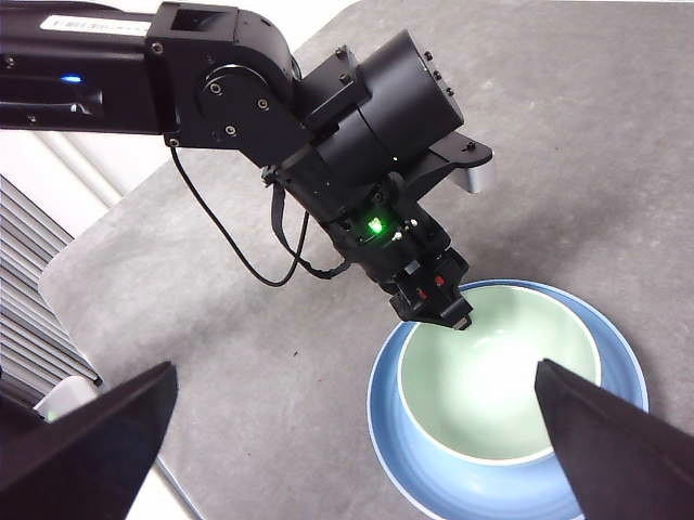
Prompt: Where do I need to move, side to side and up and down, to be pointing at the bowl at pixel column 493, row 380?
Response: Right 4.3 inches, then down 6.3 inches.

Prompt: Looking at the wrist camera feed, what's the up/down separation between the plate at pixel column 396, row 471 and the gripper's pointing line?
Response: Down 7.9 inches.

Prompt: Horizontal alignment with the plate at pixel column 396, row 471 requires moving which way, left or right?
Response: Right.

